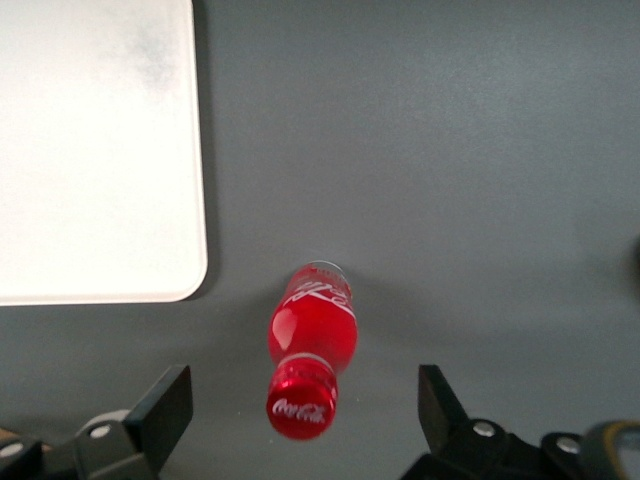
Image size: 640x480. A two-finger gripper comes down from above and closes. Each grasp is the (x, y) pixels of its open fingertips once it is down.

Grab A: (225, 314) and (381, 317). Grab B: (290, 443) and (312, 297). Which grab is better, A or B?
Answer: B

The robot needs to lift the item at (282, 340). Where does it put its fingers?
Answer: [[245, 371], [363, 356]]

